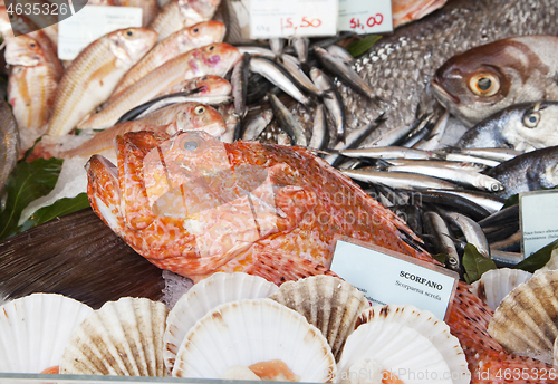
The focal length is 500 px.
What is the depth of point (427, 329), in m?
0.338
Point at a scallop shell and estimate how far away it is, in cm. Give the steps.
Pixel: (208, 303)
Endpoints: (163, 337), (257, 276)
Apparent span = sqrt((257 - 163)^2 + (337 - 276)^2) = 112 px
Real span: about 7.9 cm
Depth = focal length * real span / apparent span = 500 * 7.9 / 112 = 35.3 cm
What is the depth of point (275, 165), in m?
0.431
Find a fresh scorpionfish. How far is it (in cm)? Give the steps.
Pixel: (233, 208)
Endpoints: (89, 184), (431, 258)
Apparent span = sqrt((431 - 89)^2 + (258 - 184)^2) = 350 px
Real span: about 28.3 cm
Depth = focal length * real span / apparent span = 500 * 28.3 / 350 = 40.4 cm
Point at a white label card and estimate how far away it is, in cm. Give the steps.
Pixel: (394, 277)
Endpoints: (334, 257), (452, 297)
Apparent span = sqrt((452 - 334)^2 + (297 - 257)^2) = 125 px
Real span: about 9.5 cm
Depth = focal length * real span / apparent span = 500 * 9.5 / 125 = 38.0 cm
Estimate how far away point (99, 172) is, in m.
0.397
